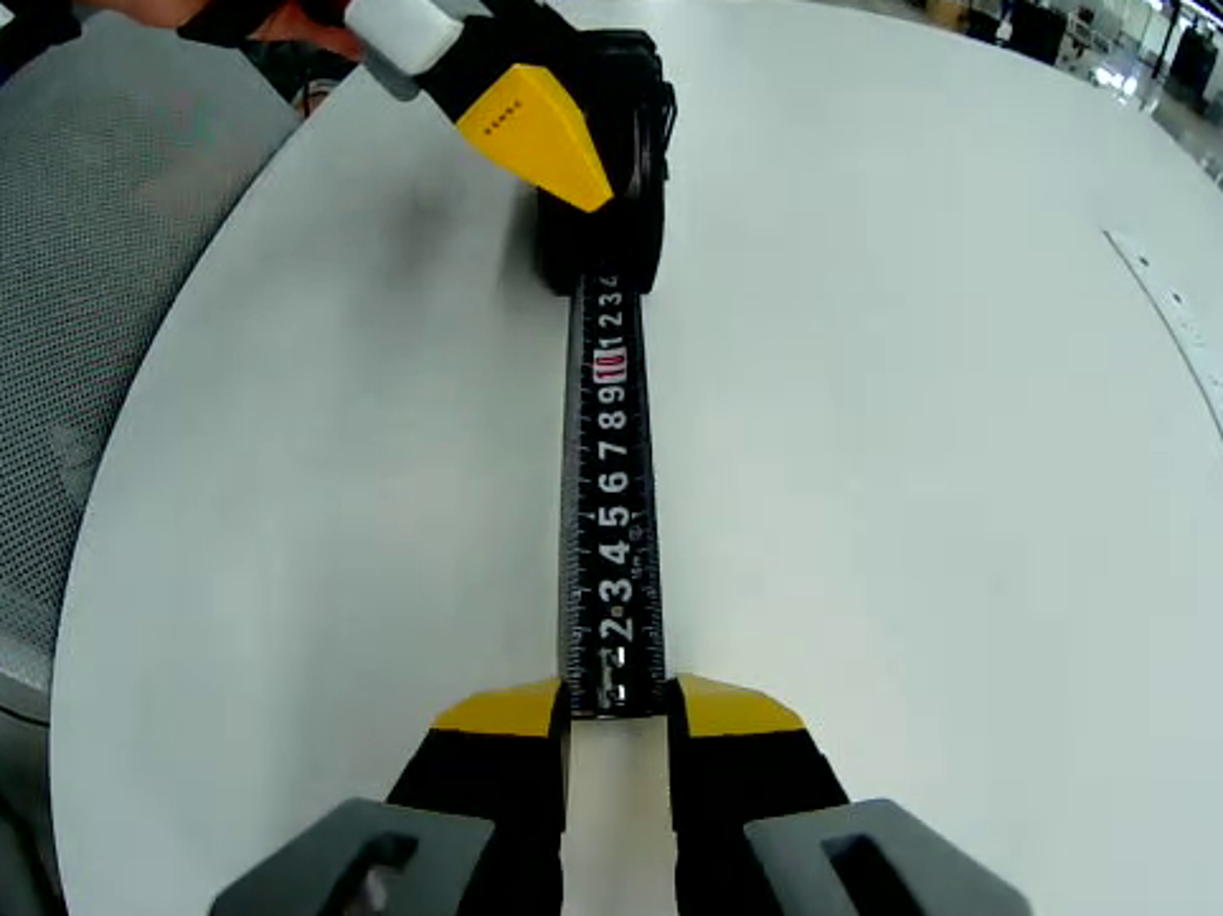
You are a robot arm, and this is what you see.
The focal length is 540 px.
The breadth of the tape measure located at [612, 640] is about 1 inch.
